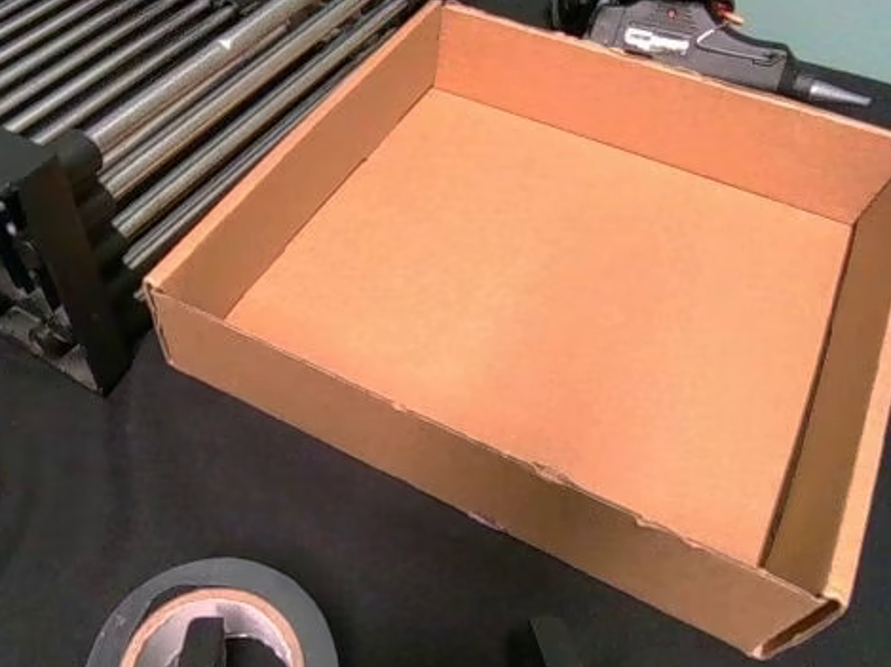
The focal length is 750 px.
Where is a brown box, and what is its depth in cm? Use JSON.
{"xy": [587, 289], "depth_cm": 27.7}
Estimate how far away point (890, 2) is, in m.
0.33
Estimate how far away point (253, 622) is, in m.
0.19
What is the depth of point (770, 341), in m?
0.26
